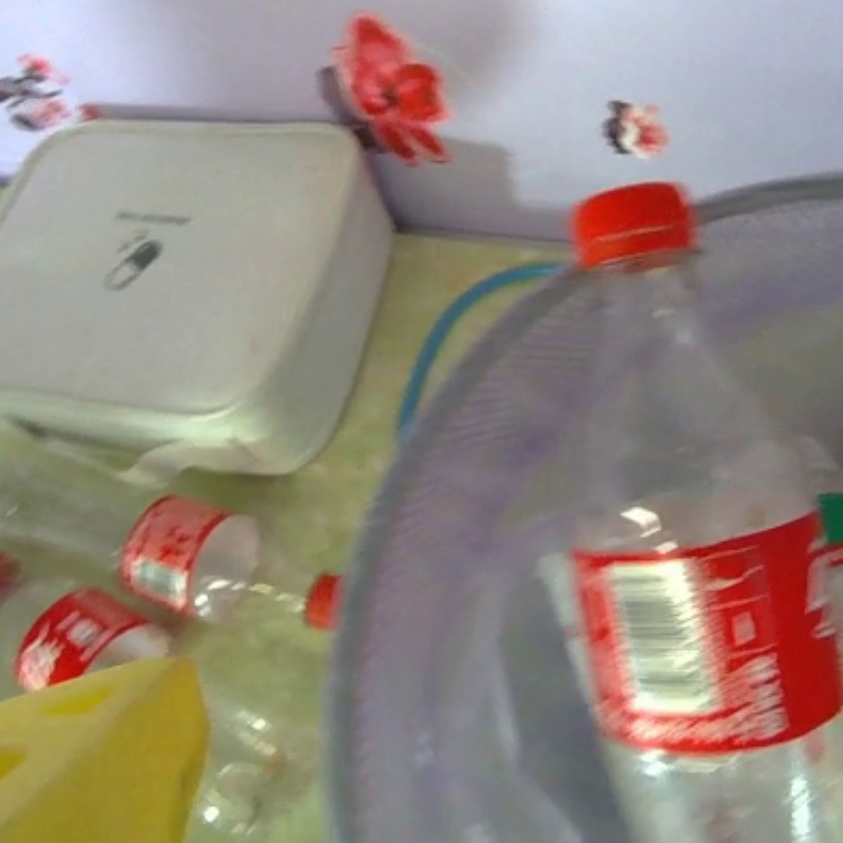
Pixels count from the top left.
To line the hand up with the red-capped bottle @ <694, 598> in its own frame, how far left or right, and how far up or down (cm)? 3.8 centimetres right, then 5.0 centimetres down
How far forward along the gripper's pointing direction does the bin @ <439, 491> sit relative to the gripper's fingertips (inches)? 4.3 inches
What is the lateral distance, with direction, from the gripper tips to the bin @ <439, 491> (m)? 0.019 metres left
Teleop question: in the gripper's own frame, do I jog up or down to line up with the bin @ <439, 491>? down
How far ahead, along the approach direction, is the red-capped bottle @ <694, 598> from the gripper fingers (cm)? 7.3 centimetres
